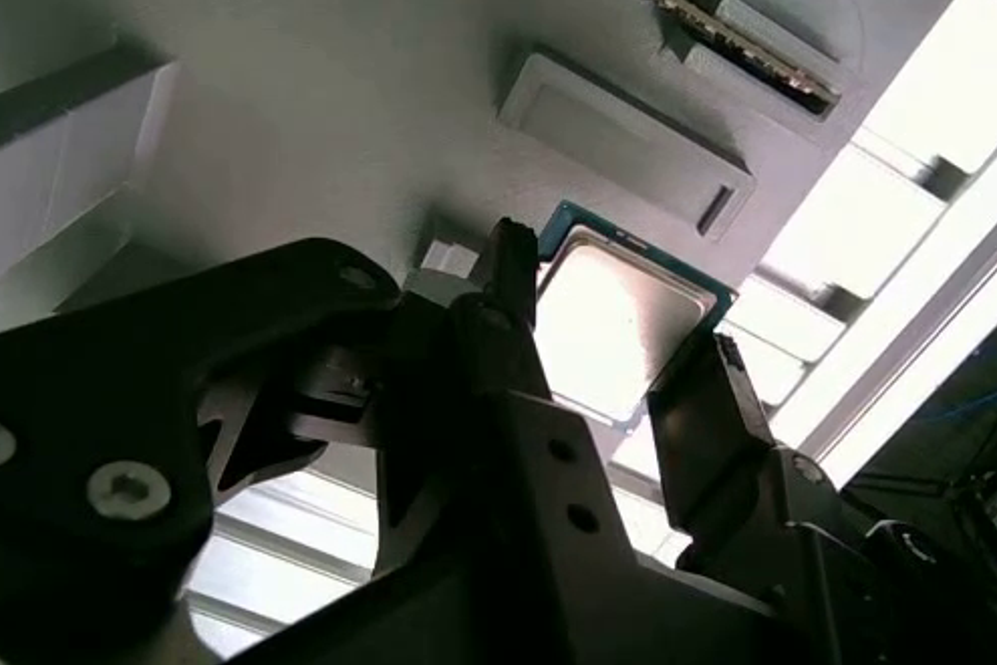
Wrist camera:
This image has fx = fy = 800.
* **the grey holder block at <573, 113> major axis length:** 56 mm
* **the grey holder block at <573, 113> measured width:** 16 mm
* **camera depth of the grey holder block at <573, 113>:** 171 mm
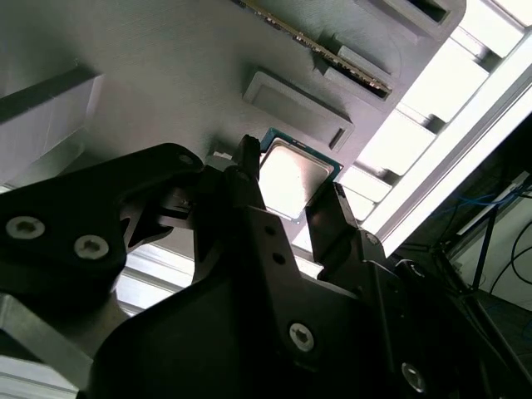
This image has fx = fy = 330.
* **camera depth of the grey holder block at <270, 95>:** 163 mm
